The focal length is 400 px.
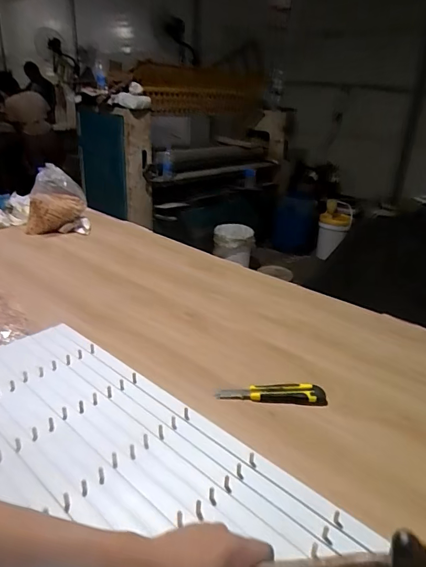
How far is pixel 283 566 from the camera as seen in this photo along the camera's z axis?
1.110 feet

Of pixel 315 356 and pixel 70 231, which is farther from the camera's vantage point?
pixel 70 231

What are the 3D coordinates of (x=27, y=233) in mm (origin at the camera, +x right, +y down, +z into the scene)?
(-702, -188, 1523)

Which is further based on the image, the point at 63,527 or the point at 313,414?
the point at 313,414

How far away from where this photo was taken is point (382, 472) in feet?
2.036

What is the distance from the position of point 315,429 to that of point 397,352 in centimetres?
33.6

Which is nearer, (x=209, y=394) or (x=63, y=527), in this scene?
(x=63, y=527)

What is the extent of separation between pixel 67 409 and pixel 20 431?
0.071 meters

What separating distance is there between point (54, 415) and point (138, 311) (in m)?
0.432

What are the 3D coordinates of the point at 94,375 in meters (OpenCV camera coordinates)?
(-0.213, 0.167, 0.725)

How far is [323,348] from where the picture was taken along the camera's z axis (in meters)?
0.924

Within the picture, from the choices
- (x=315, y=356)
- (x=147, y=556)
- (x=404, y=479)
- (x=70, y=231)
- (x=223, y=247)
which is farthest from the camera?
(x=223, y=247)

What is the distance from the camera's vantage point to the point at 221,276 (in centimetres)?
128.1

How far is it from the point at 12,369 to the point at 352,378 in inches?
25.71

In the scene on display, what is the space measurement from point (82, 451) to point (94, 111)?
7.526 feet

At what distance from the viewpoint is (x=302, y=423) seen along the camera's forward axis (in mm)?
710

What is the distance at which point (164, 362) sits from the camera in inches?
33.35

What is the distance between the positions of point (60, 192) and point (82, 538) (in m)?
1.406

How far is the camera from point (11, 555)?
0.322 meters

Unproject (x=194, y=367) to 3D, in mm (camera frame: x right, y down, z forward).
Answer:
(-38, 175, 841)

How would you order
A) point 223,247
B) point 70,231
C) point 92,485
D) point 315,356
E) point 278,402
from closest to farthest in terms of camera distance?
1. point 92,485
2. point 278,402
3. point 315,356
4. point 70,231
5. point 223,247

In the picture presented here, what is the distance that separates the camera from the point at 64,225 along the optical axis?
1545mm

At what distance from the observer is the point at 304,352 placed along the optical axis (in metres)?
0.902
